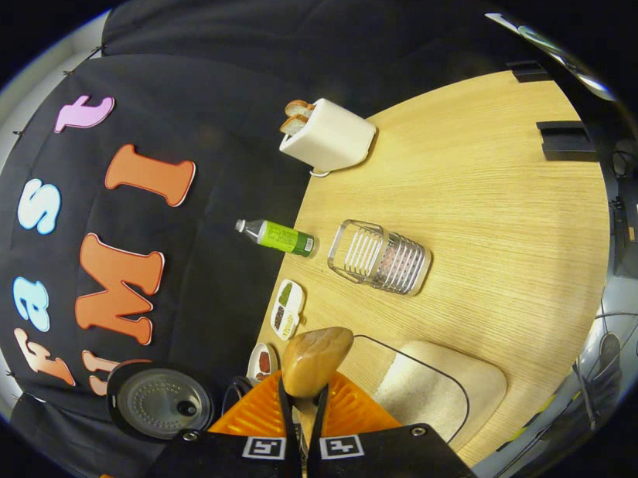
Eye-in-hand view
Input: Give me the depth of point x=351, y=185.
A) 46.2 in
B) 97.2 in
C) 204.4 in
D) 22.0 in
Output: D) 22.0 in
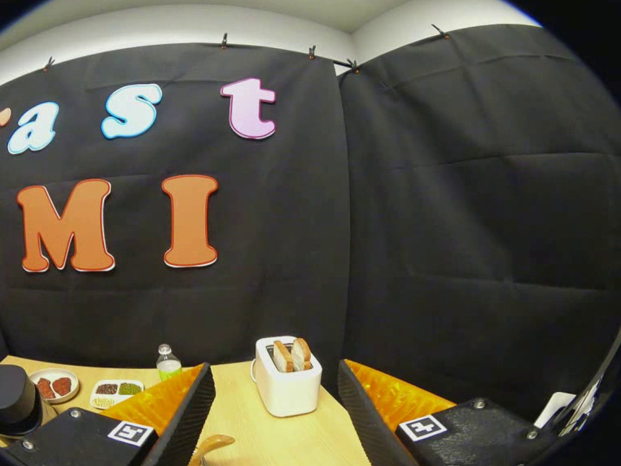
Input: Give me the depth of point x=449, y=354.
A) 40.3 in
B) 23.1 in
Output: B) 23.1 in
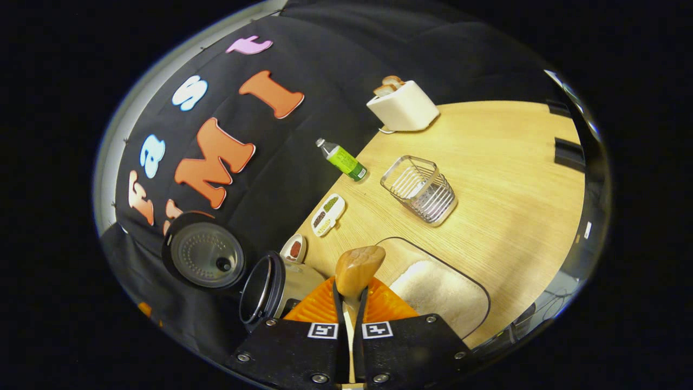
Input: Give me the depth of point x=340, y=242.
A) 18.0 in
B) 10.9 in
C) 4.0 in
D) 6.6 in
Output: A) 18.0 in
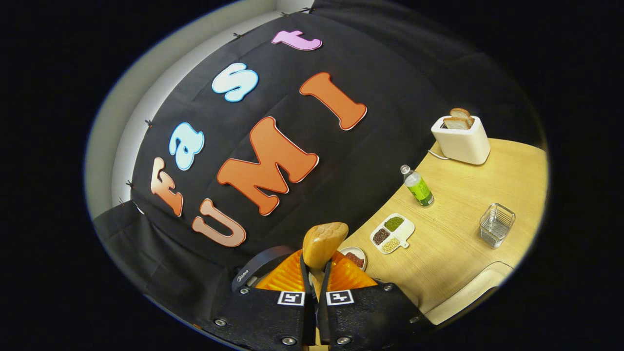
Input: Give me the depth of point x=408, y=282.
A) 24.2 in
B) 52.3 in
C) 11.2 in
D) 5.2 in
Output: C) 11.2 in
